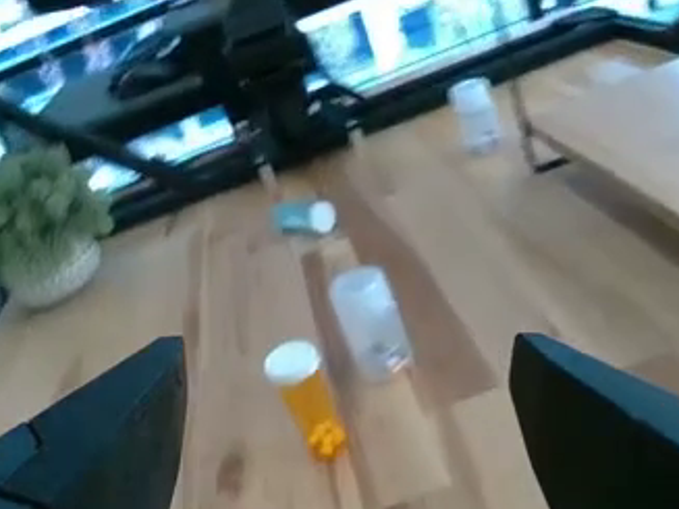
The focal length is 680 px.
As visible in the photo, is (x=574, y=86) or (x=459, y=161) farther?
(x=574, y=86)

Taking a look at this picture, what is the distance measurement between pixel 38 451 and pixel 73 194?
58.0cm

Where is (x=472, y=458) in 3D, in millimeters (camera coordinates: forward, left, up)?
(327, -63, -97)

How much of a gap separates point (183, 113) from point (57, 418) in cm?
107.1

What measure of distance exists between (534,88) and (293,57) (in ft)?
0.840

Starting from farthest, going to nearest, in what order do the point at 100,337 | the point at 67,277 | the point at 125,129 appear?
the point at 125,129
the point at 67,277
the point at 100,337

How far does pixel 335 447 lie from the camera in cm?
35.7

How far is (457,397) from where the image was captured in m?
0.364

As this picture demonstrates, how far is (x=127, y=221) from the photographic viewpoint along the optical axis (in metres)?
0.765

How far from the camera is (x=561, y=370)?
0.091 m

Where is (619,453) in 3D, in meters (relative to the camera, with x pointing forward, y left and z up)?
(0.079, -0.032, -0.023)

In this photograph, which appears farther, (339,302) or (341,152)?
(341,152)

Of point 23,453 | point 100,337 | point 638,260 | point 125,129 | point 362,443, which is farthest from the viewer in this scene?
point 125,129

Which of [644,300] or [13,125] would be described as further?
[13,125]

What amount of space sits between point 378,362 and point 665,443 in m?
0.320

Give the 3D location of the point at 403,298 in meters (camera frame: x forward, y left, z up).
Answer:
(0.461, -0.043, -0.029)

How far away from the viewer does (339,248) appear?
21.79 inches

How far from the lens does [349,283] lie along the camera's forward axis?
14.90 inches

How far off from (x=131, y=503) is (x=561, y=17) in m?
0.880

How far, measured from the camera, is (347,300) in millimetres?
372

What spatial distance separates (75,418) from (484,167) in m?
0.556

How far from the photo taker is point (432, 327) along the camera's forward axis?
1.391ft

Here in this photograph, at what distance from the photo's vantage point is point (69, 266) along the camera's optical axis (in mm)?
618
